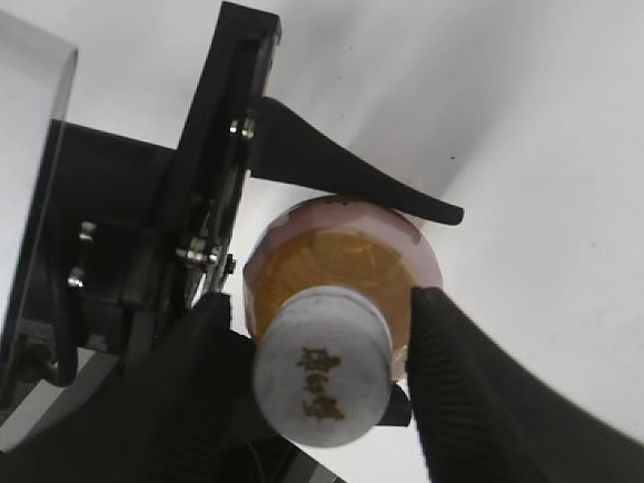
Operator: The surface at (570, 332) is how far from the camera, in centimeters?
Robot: about 32.1 centimeters
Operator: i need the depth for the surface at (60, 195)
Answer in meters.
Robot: about 0.147 meters
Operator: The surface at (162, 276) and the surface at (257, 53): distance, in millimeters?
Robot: about 75 millimeters
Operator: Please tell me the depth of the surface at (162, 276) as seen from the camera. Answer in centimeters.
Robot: about 14.8 centimeters
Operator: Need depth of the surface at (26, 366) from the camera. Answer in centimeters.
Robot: about 20.4 centimeters
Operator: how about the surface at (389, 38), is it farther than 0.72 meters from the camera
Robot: no
